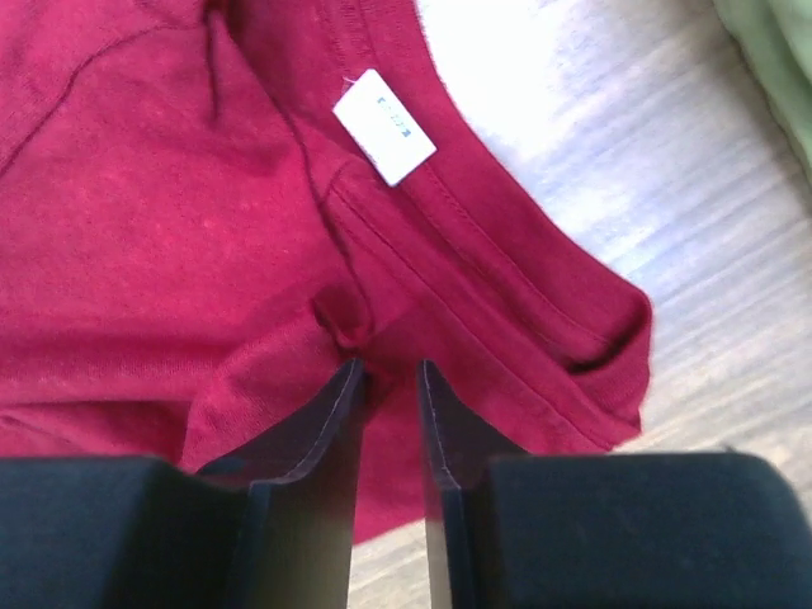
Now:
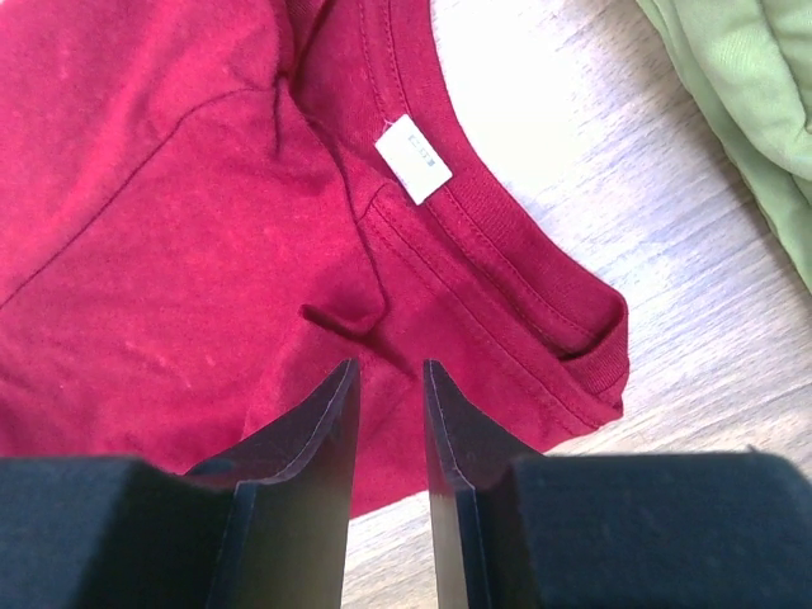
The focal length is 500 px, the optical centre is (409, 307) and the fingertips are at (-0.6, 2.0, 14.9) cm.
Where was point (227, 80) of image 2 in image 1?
[134, 15]
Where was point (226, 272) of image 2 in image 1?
[159, 276]
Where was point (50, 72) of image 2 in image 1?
out of view
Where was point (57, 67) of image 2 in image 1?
out of view
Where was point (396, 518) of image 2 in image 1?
[379, 547]
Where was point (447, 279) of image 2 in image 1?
[430, 279]
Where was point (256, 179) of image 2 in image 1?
[188, 156]
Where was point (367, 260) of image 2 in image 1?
[338, 257]
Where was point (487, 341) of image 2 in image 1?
[482, 354]
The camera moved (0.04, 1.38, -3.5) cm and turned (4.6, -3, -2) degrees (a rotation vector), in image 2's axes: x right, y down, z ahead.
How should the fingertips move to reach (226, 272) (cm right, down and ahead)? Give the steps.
In image 1: (159, 276)
Lens distortion: small
With the camera's turn undone = (159, 276) rotated by (-4.6, 3, 2) degrees = (192, 308)
Shift in y = 308 - 272 = 36 px
Pixels from centre = 308 - 307 = 1 px
Depth = (focal length * move down - pixels from centre * move ahead) / shift = (500 * 1.38 - 1 * (-3.5)) / 36 = (690 - (-3.5)) / 36 = 693.5 / 36 = 19.3 cm
Right of the camera = (x - centre x) * depth / focal length = (226 - 409) * 19.3 / 500 = -7.1 cm
Down from the camera = (y - centre y) * depth / focal length = (272 - 307) * 19.3 / 500 = -1.4 cm
Offset = (right, down, depth) - fingertips = (-7.1, -1.4, 19.3) - (-0.6, 2.0, 14.9) = (-6.5, -3.4, 4.4) cm
If I closed now, would that point be between the fingertips? no
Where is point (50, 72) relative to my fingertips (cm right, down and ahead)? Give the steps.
In image 1: out of view, so can't triangulate
Estimated depth: about 16.5 cm
Right of the camera: about -12.1 cm
Down from the camera: about -7.9 cm
Offset = (right, down, depth) - fingertips = (-12.1, -7.9, 16.5) - (-0.6, 2.0, 14.9) = (-11.5, -9.9, 1.6) cm
If I closed now, would that point be between the fingertips? no
